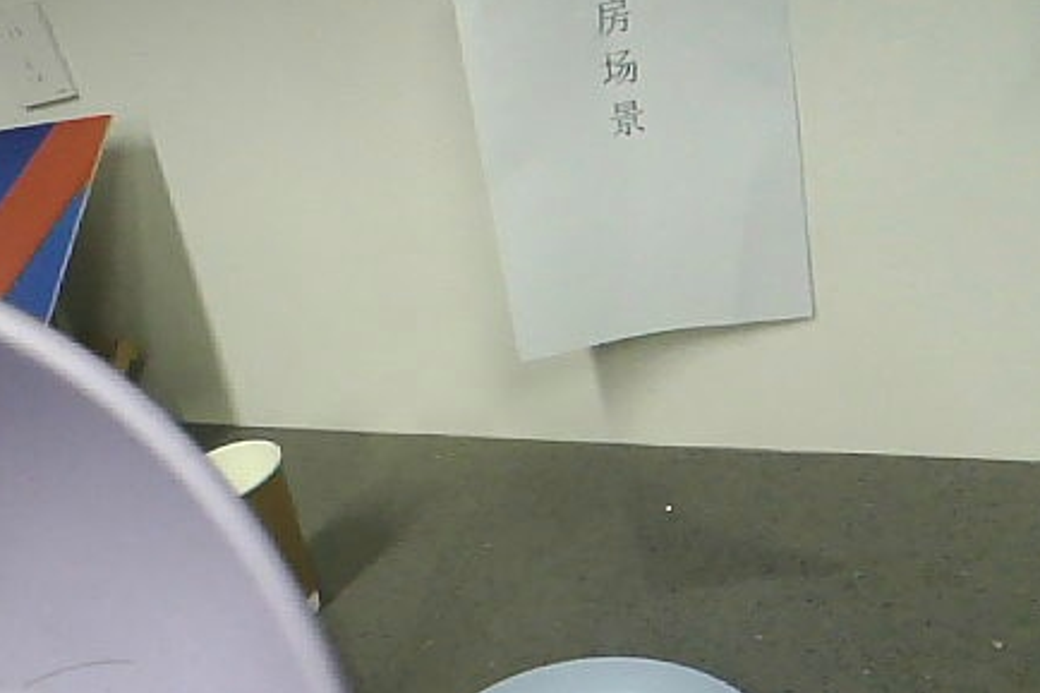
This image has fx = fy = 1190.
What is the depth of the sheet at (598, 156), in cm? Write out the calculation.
Real span ~ 20.2 cm
Endpoints: (486, 174), (799, 126)
Span in the image = sqrt((799 - 486)**2 + (174 - 126)**2) = 317 px
Distance from the camera = focal length * real span / span in the image = 1190 * 20.2 / 317 = 75.8 cm
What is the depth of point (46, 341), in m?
0.120
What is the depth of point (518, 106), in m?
0.799
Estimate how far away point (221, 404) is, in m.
1.268
